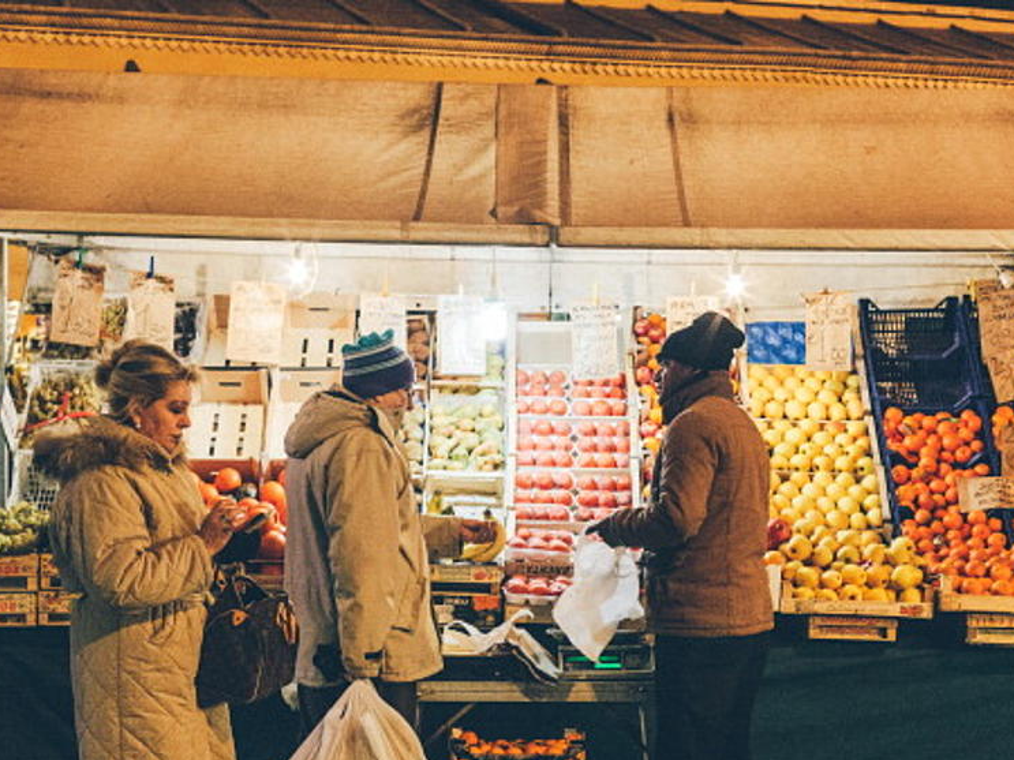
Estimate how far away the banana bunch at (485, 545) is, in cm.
578.1
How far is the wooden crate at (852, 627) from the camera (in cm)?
556.6
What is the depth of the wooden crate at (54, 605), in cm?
557.0
